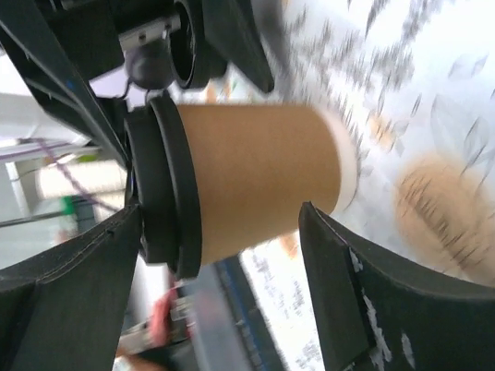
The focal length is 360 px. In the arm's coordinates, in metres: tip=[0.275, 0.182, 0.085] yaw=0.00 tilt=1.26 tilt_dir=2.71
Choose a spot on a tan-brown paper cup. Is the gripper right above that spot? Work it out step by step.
Tan-brown paper cup: at (265, 160)
Spot straight below the gripper: (220, 213)
Error right in the picture ≈ -0.010 m (as if seen from straight overhead; perspective puts the point's pixel right of the landing spot)
Error up in the picture ≈ 0.016 m
Picture right, in the arm's axes = (cos(yaw), sin(yaw)) = (cos(0.00), sin(0.00)) = (1.000, 0.000)
Picture up, in the arm's axes = (-sin(yaw), cos(yaw)) = (0.000, 1.000)
Move = error right × picture right + error up × picture up = -0.010 × (1.000, 0.000) + 0.016 × (0.000, 1.000) = (-0.010, 0.016) m
Goal = tip + move = (0.275, 0.182) + (-0.010, 0.016) = (0.265, 0.198) m
Length of the move = √((-0.010)² + 0.016²) = 0.019 m
Lined up (within 0.02 m)? 0.019 < 0.02, so yes
